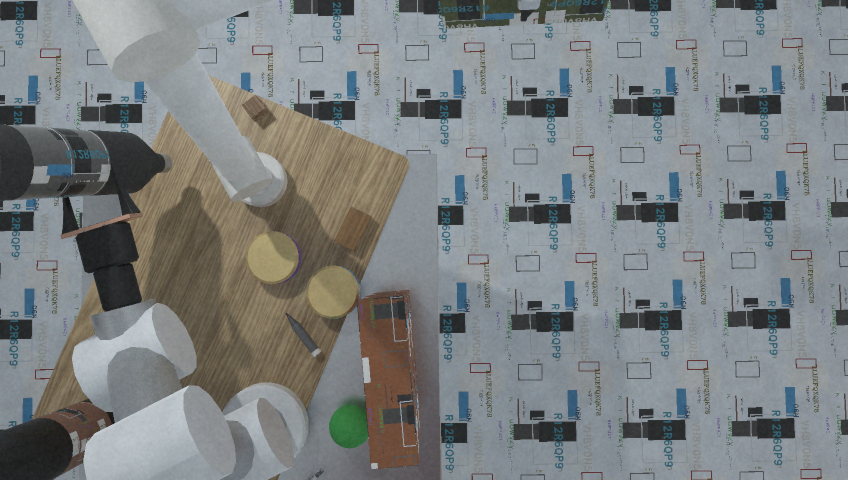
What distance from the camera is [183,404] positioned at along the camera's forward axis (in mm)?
679

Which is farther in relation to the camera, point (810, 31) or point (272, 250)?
point (810, 31)

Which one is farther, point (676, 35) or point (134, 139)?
point (676, 35)

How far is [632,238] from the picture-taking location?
174.3 cm

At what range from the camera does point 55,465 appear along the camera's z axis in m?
0.874

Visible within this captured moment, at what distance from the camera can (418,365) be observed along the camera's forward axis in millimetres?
1077

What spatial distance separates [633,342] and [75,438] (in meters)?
1.317

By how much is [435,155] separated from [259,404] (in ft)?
1.581

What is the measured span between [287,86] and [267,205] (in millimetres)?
783

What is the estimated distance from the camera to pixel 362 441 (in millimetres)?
1022

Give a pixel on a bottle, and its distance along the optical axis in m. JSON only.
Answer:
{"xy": [73, 162], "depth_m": 0.805}

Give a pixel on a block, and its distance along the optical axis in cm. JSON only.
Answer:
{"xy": [353, 228], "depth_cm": 106.7}

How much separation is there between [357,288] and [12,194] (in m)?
0.488

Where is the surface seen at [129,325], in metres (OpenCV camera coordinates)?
(-0.380, 0.110, 0.846)

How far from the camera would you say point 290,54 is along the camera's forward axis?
5.804ft

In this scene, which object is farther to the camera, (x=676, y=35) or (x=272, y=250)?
(x=676, y=35)

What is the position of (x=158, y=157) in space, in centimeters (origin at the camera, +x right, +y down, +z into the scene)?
(-39.7, -12.3, 98.1)

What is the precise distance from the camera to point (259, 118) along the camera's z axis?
1089 millimetres

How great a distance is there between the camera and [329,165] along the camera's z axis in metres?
1.092
